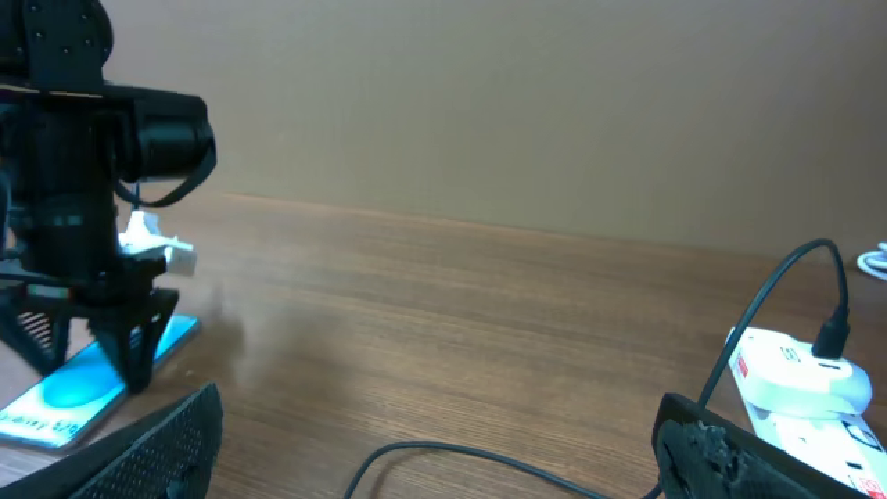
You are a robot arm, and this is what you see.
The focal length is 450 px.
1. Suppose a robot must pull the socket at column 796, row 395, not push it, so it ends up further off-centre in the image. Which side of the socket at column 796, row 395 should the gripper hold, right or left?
right
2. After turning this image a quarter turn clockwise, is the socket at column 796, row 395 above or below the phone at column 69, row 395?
below
